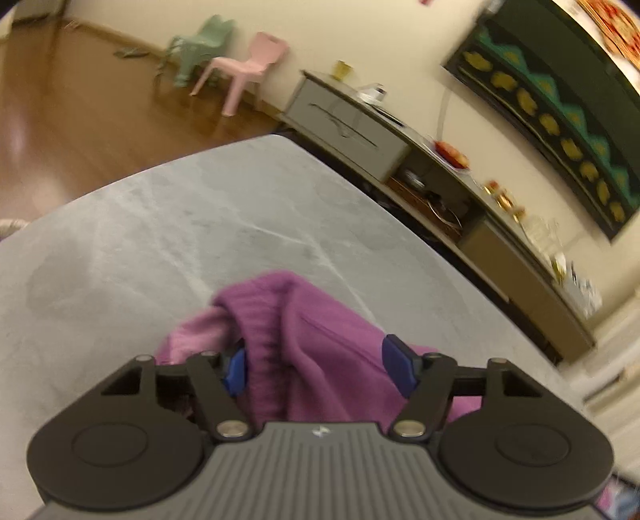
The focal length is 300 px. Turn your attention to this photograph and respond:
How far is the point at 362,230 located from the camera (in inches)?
15.12

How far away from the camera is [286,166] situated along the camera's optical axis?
400 millimetres

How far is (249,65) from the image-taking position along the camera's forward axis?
60.10 inches

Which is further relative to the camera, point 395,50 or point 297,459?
point 395,50

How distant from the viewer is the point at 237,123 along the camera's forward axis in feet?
5.29

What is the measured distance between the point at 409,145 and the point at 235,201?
119.3 cm

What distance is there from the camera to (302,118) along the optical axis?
1.38 meters

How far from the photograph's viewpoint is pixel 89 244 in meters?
0.17

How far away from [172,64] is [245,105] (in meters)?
0.93

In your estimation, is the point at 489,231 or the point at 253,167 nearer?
the point at 253,167

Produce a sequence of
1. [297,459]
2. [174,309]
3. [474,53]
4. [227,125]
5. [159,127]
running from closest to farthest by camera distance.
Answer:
[297,459]
[174,309]
[474,53]
[159,127]
[227,125]

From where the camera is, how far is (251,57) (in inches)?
62.31

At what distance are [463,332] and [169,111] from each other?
1.82 m

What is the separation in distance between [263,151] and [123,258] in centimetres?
27.3

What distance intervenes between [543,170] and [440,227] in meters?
0.74

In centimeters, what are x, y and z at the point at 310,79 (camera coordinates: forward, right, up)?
(126.2, -5.0, 95.9)

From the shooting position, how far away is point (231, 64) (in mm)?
1423

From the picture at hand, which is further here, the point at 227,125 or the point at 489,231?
the point at 227,125

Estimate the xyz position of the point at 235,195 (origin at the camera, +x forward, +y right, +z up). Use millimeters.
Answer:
(300, -91, 81)

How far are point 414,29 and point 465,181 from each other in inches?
35.96

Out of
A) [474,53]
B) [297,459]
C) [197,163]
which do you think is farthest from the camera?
[474,53]

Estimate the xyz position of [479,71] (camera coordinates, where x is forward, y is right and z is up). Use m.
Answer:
(1.070, 0.790, 0.993)

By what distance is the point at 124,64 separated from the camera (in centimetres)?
157.6
